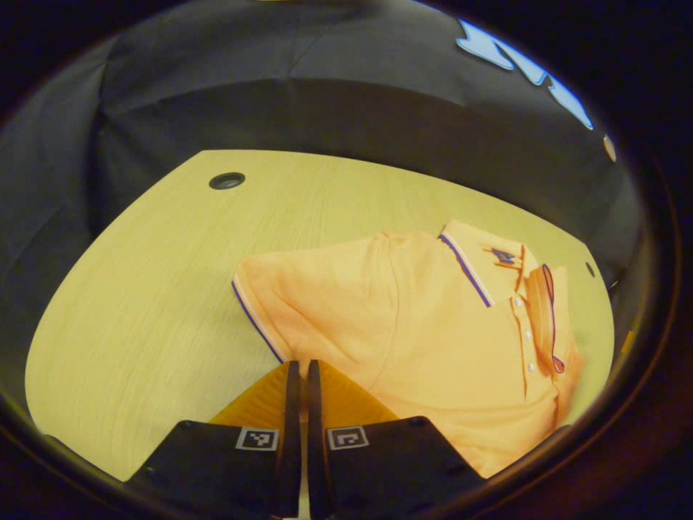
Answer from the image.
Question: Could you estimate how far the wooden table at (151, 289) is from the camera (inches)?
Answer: 6.2in.

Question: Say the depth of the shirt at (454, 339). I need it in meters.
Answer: 0.183m.

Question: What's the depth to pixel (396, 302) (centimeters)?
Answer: 19.2cm.

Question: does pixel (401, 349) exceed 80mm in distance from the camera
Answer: Yes.

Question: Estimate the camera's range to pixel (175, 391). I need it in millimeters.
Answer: 108mm.

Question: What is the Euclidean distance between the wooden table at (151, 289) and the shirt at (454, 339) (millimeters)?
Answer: 288mm.

